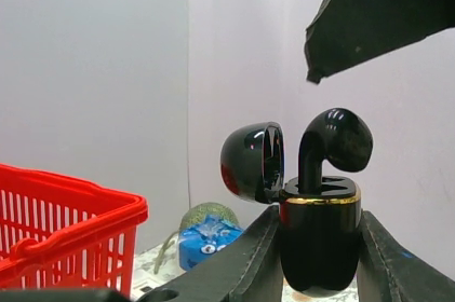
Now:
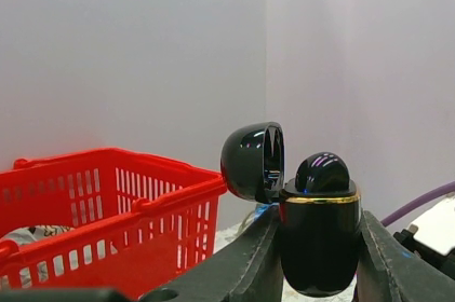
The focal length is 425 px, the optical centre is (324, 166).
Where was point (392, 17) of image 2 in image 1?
hidden
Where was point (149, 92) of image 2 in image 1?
[42, 92]
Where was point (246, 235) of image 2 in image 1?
on the gripper
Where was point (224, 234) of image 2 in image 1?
[141, 260]
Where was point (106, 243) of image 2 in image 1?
out of view
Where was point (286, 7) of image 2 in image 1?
out of view
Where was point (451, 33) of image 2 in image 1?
hidden
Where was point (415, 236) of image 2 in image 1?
hidden
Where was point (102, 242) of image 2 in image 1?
out of view
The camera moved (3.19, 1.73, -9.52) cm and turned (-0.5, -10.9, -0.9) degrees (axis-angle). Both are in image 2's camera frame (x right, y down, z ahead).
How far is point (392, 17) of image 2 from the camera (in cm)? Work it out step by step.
In image 1: hidden, so can't triangulate
Depth ~ 86.2 cm
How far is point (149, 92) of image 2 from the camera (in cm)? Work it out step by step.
In image 1: (42, 92)
Lens distortion: too large to triangulate
Depth ~ 83.7 cm
